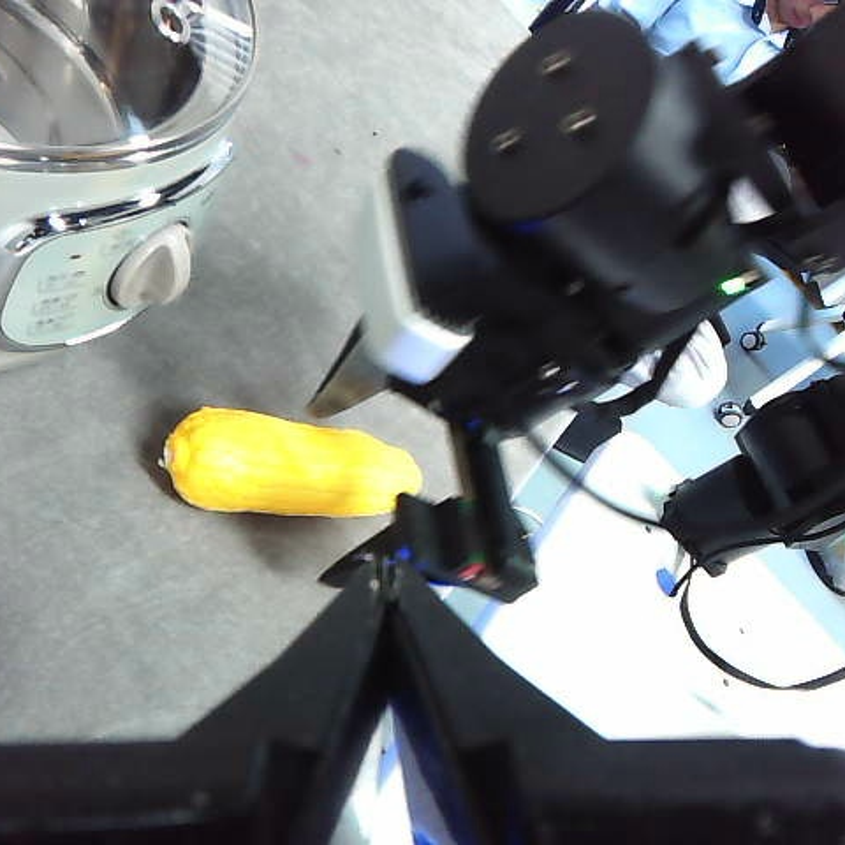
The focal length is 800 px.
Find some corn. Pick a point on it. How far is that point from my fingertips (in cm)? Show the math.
Where the fingertips would meet: pixel (385, 584), depth ≈ 13.3 cm
Corn: pixel (287, 465), depth ≈ 35.4 cm
Ahead = object depth - fingertip depth = 35.4 - 13.3 = 22.1 cm
Right of the fingertips ≈ -4.4 cm
Down from the fingertips ≈ -0.8 cm
Total distance = √(ahead² + right² + down²) = √(22.1² + (-4.4)² + (-0.8)²) = 22.5 cm
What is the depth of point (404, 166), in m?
0.245
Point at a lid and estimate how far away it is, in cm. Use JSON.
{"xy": [23, 73], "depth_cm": 37.9}
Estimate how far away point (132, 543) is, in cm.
33.2
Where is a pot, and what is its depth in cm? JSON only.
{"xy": [23, 264], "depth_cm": 25.4}
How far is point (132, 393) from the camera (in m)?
0.367
